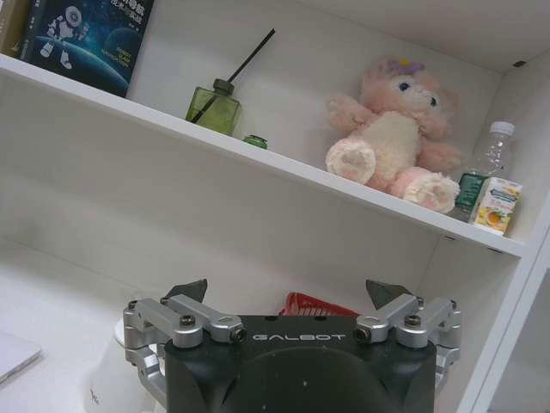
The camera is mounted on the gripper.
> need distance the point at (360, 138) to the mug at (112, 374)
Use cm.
Best guess: 45.4 cm.
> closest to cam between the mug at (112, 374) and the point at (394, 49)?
It looks like the mug at (112, 374) is nearer.
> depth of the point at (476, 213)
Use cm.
I'd say 47.6 cm.
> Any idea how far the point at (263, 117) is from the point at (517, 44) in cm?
About 44.5 cm, straight-line.
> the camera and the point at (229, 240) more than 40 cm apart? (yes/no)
Yes
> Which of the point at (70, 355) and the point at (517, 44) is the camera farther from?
The point at (517, 44), by depth.
